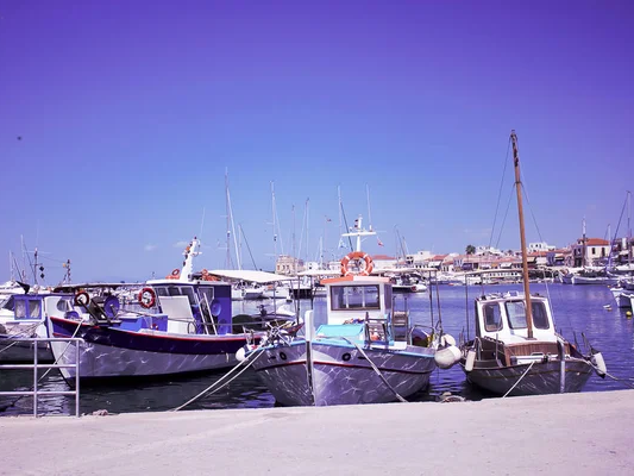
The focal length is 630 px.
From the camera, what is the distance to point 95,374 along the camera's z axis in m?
19.3

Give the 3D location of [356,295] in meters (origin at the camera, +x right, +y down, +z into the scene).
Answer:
(1.07, 1.58, 17.27)

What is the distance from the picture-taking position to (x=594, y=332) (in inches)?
1486

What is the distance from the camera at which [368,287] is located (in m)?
17.3

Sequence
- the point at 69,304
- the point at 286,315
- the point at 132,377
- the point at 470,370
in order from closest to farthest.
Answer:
the point at 470,370 < the point at 132,377 < the point at 69,304 < the point at 286,315

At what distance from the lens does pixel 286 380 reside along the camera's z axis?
47.0 feet

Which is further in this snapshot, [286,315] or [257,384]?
[286,315]

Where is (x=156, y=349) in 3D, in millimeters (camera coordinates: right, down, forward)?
(-5137, 3559, 20082)

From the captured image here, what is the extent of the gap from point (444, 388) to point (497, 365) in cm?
371

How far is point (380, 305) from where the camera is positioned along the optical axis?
56.3ft

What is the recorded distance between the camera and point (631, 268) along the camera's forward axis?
52.6 metres

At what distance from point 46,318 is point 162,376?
411 centimetres

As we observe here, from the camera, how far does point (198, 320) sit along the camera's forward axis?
22676 mm

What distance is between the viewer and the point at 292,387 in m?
14.3

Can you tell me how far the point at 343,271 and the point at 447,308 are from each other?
166 feet

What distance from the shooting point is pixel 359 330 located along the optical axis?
15.4 m

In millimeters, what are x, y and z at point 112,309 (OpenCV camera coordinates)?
(-6504, 2290, 19933)

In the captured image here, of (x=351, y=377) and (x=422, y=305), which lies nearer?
(x=351, y=377)

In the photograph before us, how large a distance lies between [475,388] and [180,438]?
1168cm

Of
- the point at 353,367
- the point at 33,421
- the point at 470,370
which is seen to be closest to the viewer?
the point at 33,421

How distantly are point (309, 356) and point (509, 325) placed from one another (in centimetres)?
715

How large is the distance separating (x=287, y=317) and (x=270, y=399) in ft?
40.5
